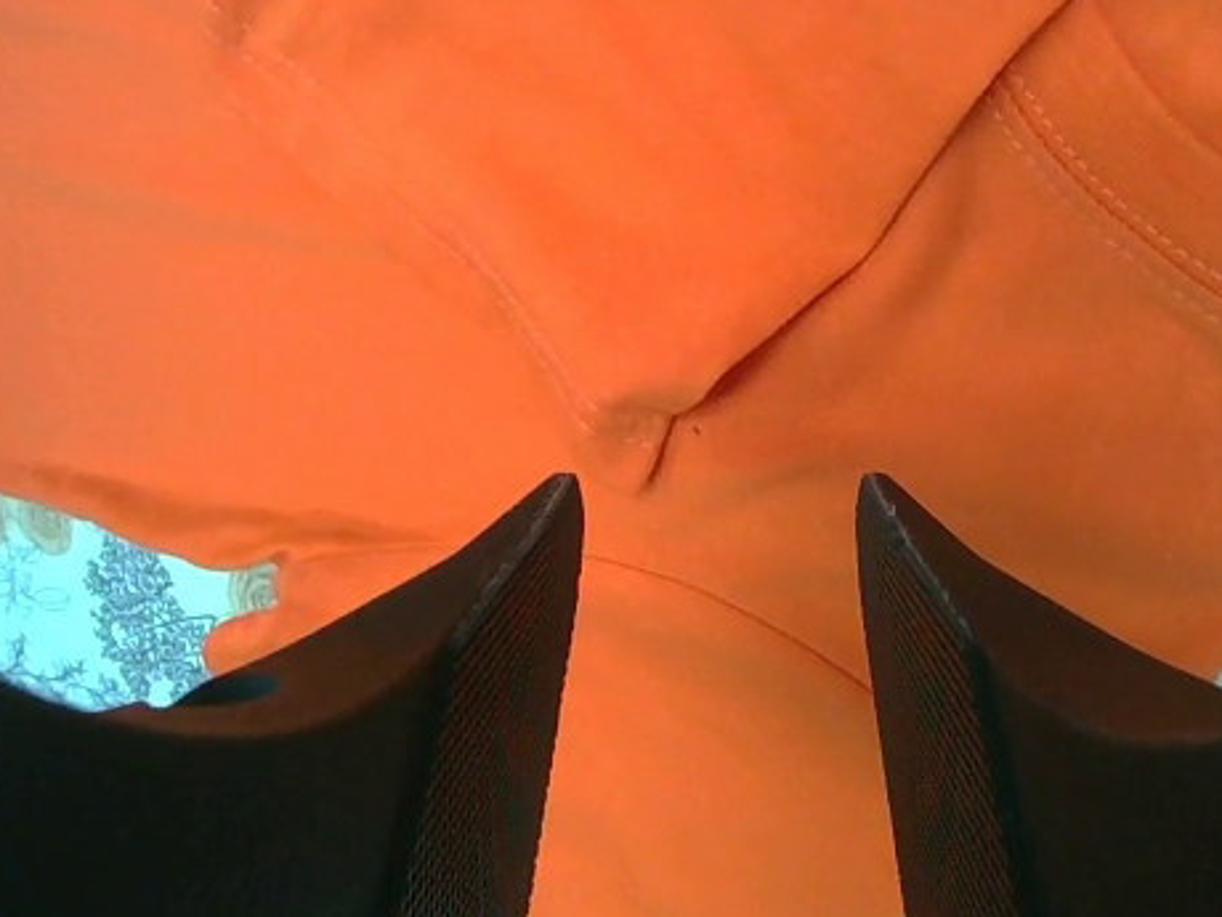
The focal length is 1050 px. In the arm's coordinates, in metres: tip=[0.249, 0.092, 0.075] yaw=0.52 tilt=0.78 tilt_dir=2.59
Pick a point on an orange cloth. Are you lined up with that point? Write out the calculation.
Orange cloth: pixel (715, 112)
Where the gripper would land if lowered vertically: (856, 404)
Gap right in the image ~ -0.027 m
Gap up in the image ~ 0.055 m
Image right, in the arm's axes = (cos(yaw), sin(yaw)) = (cos(0.52), sin(0.52)) = (0.868, 0.497)
Image up, in the arm's axes = (-sin(yaw), cos(yaw)) = (-0.497, 0.868)
Move = gap right * image right + gap up * image up = -0.027 * (0.868, 0.497) + 0.055 * (-0.497, 0.868) = (-0.051, 0.034) m
New position = tip + move = (0.249, 0.092) + (-0.051, 0.034) = (0.198, 0.126) m
Distance to move = sqrt((-0.051)**2 + 0.034**2) = 0.061 m
Lined up (within 0.02 m)? 0.061 >= 0.02, so no
